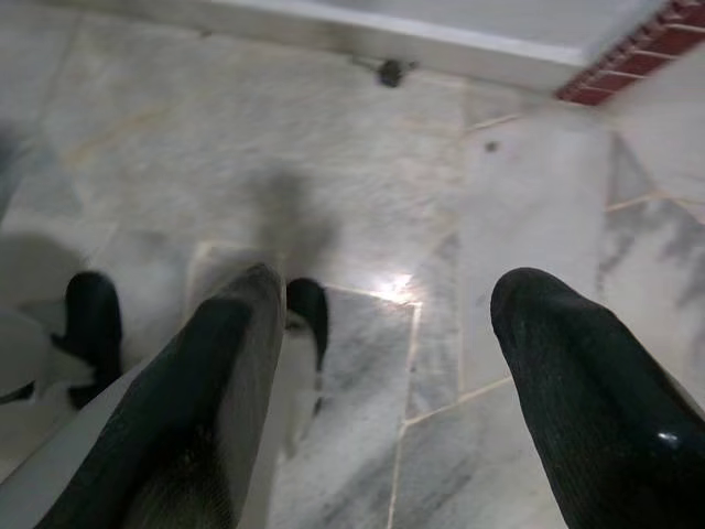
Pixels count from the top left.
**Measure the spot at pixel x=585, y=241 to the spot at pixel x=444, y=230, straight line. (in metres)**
0.200 meters

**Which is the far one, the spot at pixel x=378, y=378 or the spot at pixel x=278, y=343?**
the spot at pixel x=378, y=378

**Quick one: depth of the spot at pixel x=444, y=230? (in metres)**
0.632 meters

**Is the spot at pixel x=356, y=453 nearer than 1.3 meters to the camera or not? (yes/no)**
yes

